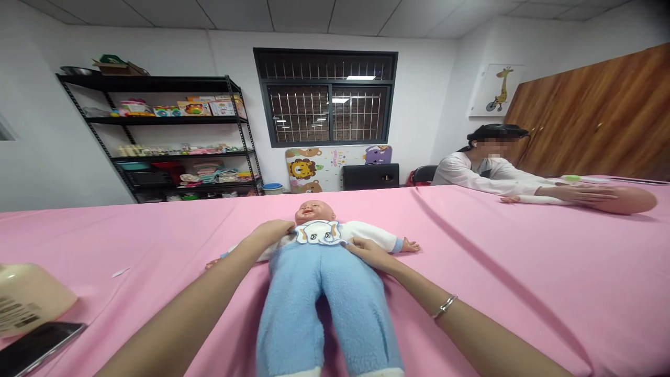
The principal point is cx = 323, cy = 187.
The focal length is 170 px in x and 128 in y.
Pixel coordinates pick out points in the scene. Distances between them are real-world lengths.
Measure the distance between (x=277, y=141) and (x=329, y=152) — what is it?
71.8cm

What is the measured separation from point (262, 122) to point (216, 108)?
494 millimetres

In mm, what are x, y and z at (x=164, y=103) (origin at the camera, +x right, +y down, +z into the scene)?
(-1740, -1223, 1829)

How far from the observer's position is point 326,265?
0.302m

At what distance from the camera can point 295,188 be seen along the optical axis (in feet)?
7.893

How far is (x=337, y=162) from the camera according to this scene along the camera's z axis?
2409 mm

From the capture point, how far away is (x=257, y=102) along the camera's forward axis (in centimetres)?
205.4

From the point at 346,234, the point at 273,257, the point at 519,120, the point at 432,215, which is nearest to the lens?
the point at 273,257

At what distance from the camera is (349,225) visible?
16.68 inches

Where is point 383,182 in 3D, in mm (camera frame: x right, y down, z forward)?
(927, -113, 2608)

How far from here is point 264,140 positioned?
2.174m

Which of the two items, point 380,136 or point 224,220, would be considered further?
point 380,136

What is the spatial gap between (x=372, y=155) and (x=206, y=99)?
2197mm

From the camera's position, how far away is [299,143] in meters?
2.335

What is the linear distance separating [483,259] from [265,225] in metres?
0.485

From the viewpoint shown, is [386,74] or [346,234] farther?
[386,74]

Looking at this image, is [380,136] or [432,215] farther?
[380,136]

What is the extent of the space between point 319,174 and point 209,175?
1.509 m

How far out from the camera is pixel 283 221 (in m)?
0.404

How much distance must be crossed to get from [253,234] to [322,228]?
0.151 meters

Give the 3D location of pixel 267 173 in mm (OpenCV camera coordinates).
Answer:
(-812, -268, 2397)

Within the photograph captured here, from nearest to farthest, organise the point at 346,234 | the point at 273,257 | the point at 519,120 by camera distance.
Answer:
the point at 273,257, the point at 346,234, the point at 519,120

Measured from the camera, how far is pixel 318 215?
444 millimetres
